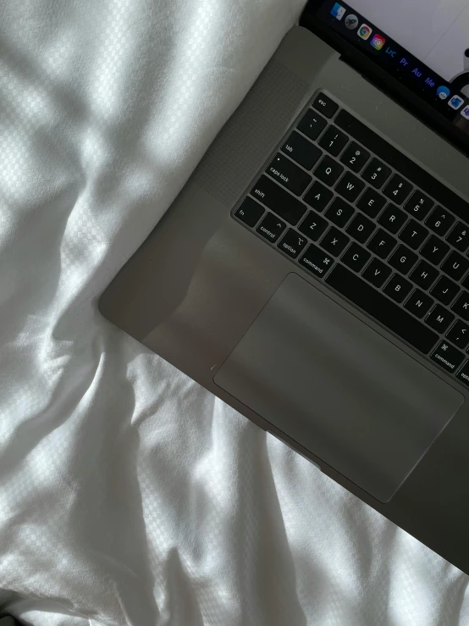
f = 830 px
Input: The speaker grille at pixel x=251, y=134: how long?
Output: ~104 millimeters
Input: Before I go further, how long is the shift key at pixel x=278, y=200?
Output: ~40 millimeters
Input: How long does the black keyboard key at pixel x=382, y=308 measure from end to end?
Output: ~92 millimeters
